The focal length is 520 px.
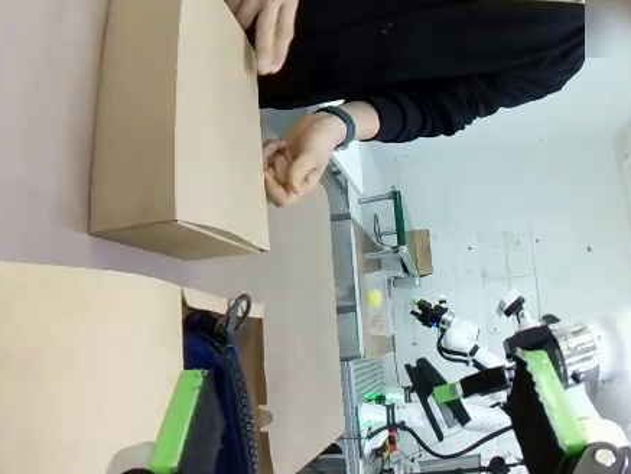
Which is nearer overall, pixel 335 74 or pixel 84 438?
pixel 84 438

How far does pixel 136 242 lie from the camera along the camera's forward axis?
17.91 inches

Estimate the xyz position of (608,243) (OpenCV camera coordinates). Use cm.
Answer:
(214.2, 4.6, 342.6)

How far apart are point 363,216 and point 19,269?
6.830ft

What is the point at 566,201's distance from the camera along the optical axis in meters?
3.563

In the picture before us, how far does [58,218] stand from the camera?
37.7 cm

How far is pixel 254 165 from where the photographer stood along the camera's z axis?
537mm

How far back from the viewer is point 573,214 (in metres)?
3.532

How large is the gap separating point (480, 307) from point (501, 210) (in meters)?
0.725

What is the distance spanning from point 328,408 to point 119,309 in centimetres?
82.3

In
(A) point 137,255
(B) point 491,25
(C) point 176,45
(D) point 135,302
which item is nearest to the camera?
(D) point 135,302

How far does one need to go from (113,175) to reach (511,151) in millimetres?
3742

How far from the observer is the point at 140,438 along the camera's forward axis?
31.2 centimetres

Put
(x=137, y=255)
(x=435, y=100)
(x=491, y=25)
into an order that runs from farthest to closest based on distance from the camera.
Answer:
(x=435, y=100) → (x=491, y=25) → (x=137, y=255)

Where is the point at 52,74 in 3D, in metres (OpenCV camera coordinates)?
(-0.215, -0.132, 0.377)

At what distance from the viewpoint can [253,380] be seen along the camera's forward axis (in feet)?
1.791

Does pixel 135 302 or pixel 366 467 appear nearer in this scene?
pixel 135 302

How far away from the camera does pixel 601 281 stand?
11.071 ft

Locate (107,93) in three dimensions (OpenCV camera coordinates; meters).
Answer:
(-0.182, -0.124, 0.421)

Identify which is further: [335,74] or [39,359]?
[335,74]

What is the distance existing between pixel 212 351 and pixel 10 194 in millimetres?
214

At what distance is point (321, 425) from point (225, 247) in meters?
0.616

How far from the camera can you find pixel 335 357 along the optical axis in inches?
46.57
